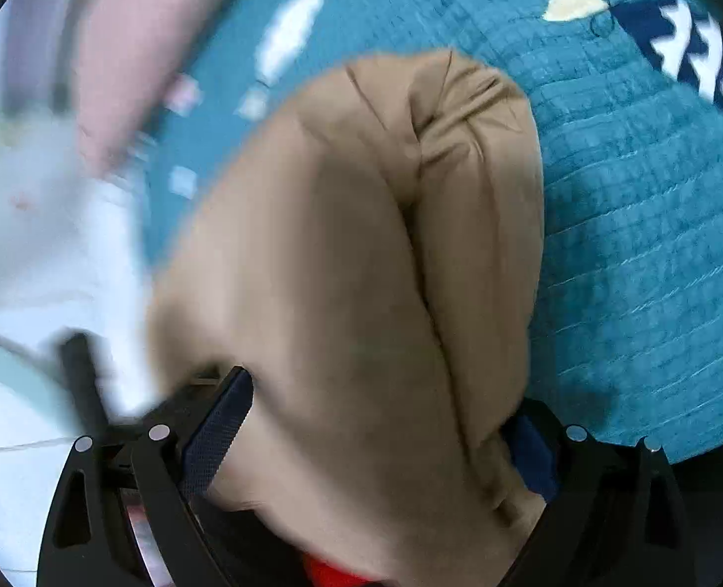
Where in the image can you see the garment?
(365, 261)

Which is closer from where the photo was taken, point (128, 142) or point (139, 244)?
point (128, 142)

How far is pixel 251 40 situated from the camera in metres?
0.208

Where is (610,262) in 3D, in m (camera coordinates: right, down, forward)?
(0.090, -0.011, 0.083)

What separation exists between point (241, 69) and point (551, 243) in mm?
304

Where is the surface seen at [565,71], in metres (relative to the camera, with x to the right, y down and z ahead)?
(0.081, -0.088, 0.076)

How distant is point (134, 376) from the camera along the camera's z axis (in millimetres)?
506

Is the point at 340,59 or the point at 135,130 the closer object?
the point at 340,59

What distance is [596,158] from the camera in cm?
7.9

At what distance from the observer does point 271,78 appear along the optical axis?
0.192 meters

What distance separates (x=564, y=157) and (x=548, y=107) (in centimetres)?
2.2

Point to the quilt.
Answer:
(637, 237)

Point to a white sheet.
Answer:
(42, 261)

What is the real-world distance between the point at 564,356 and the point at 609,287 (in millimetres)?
33

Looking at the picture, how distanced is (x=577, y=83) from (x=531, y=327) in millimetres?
102

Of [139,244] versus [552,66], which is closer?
[552,66]

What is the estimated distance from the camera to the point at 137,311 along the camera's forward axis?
0.492 metres

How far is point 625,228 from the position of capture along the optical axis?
77mm

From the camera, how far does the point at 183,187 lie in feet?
1.088

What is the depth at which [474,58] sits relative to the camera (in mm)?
100
